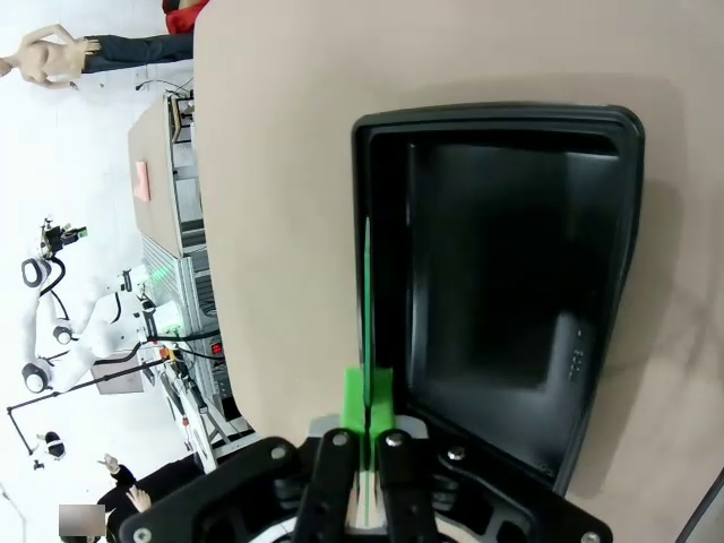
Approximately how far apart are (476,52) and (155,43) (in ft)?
8.638

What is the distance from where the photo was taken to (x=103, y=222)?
2.420 m

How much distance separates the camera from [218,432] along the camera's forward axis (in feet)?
5.979

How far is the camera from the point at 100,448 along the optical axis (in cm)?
240.7

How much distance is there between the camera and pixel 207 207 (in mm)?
500

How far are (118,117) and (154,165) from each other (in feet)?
4.733

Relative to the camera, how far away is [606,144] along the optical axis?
112 millimetres

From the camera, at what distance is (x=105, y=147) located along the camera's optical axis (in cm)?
231.4

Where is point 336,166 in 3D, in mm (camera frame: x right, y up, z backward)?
(-17, 77, -263)

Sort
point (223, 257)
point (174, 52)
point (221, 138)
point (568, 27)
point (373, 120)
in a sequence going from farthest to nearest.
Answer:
point (174, 52) → point (223, 257) → point (221, 138) → point (373, 120) → point (568, 27)

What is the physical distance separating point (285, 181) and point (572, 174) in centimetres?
23.5

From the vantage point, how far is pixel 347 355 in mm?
304

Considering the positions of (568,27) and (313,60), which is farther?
(313,60)

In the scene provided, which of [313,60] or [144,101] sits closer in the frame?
[313,60]

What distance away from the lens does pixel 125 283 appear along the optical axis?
201.6 cm

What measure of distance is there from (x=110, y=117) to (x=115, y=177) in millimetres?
439

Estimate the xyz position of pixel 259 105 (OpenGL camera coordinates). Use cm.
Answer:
(-9.1, 15.7, -32.9)

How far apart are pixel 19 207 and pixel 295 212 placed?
110.63 inches

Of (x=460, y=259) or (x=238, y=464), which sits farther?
(x=460, y=259)

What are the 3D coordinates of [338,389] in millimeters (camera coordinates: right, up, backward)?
(-19, -89, -327)

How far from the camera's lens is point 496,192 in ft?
0.562

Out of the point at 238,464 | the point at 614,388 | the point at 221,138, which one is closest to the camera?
the point at 238,464

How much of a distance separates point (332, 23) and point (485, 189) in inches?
6.33
